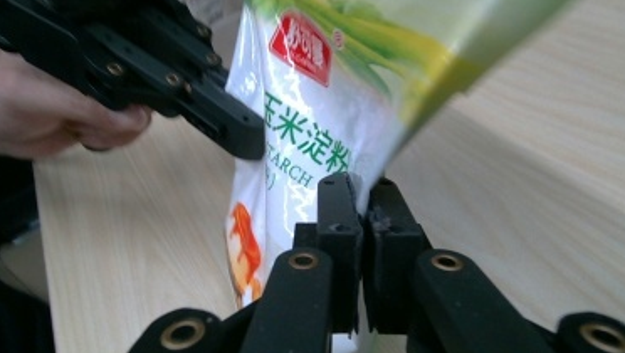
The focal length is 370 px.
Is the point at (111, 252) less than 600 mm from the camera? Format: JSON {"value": true}
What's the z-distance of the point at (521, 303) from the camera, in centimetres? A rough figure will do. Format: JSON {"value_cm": 18}
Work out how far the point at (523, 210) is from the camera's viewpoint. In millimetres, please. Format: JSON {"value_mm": 210}
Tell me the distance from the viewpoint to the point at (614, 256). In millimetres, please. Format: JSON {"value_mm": 183}
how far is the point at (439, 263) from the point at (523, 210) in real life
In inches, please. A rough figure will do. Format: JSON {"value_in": 7}
